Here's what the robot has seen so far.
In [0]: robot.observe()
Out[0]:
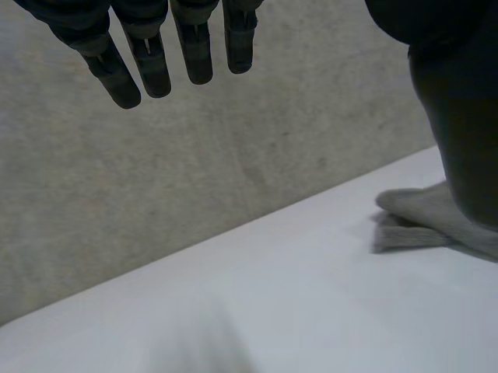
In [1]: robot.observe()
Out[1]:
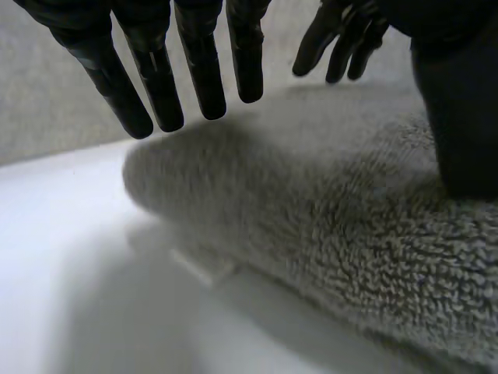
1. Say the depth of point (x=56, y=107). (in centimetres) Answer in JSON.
{"answer_cm": 53.1}
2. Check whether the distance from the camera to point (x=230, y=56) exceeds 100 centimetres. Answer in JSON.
{"answer": false}
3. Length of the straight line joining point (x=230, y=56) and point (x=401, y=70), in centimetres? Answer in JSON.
{"answer_cm": 65.5}
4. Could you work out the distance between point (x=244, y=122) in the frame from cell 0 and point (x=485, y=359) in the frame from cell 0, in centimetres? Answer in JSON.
{"answer_cm": 56.5}
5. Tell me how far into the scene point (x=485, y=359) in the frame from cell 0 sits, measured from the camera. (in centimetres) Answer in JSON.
{"answer_cm": 23.8}
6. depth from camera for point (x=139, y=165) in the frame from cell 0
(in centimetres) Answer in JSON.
{"answer_cm": 62.1}
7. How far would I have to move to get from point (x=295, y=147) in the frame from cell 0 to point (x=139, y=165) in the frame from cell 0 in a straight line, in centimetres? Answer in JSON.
{"answer_cm": 35.8}
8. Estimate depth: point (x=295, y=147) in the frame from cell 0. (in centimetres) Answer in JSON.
{"answer_cm": 73.5}
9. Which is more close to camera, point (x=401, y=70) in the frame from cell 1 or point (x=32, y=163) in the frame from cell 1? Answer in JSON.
{"answer": "point (x=32, y=163) in the frame from cell 1"}
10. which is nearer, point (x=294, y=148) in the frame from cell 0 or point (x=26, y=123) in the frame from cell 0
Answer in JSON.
{"answer": "point (x=26, y=123) in the frame from cell 0"}
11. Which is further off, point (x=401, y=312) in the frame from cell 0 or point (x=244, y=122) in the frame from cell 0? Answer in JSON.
{"answer": "point (x=244, y=122) in the frame from cell 0"}
